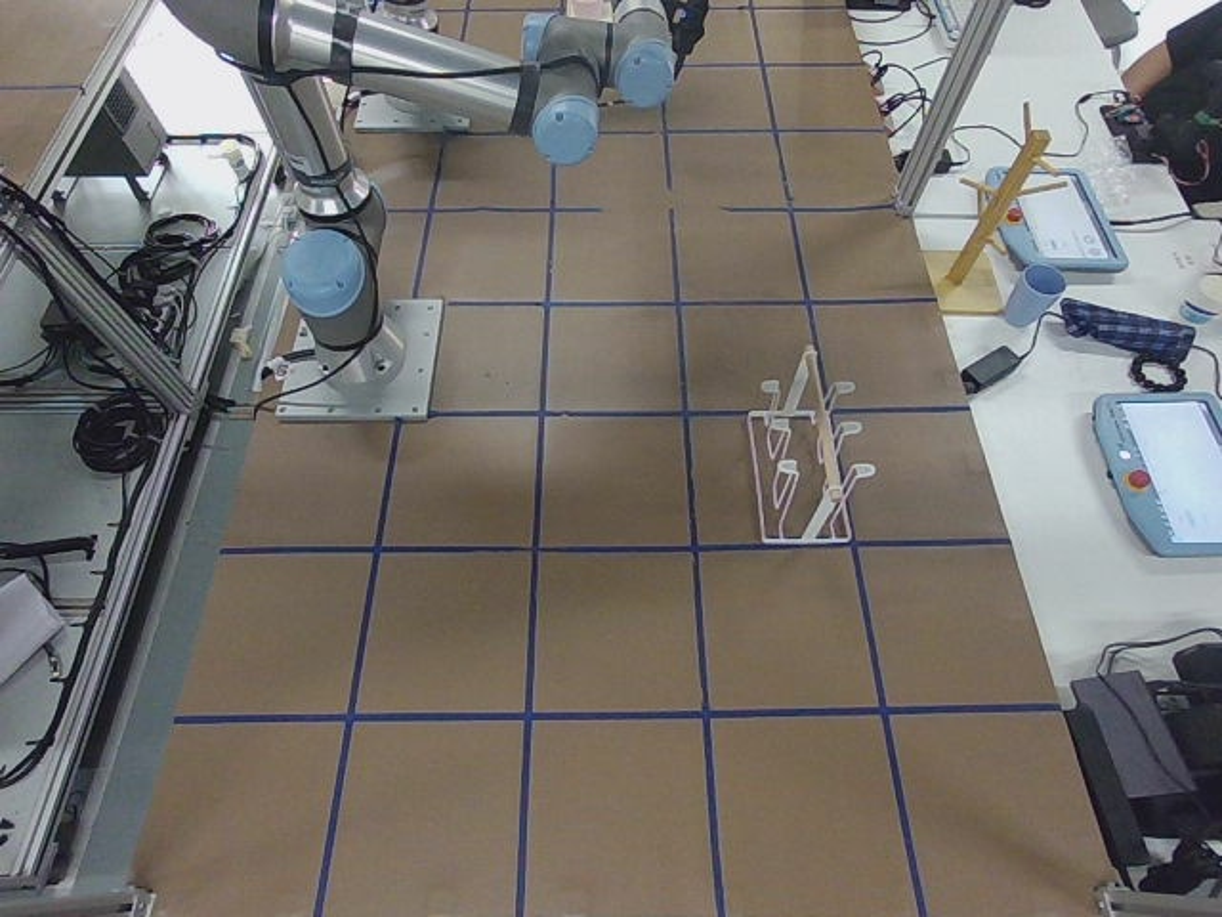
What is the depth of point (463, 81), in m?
0.772
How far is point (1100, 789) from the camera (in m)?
0.890
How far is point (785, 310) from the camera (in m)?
1.288
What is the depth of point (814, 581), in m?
1.032
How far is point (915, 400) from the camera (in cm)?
118.4
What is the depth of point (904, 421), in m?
1.166
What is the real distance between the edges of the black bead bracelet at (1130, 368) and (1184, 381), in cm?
9.1
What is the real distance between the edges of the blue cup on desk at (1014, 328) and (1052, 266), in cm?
12.5
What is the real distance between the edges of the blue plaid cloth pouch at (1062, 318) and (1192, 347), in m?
0.232
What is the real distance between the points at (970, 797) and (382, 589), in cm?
83.4
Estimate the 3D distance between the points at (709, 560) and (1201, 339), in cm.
107.9
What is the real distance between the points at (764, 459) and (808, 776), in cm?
45.8
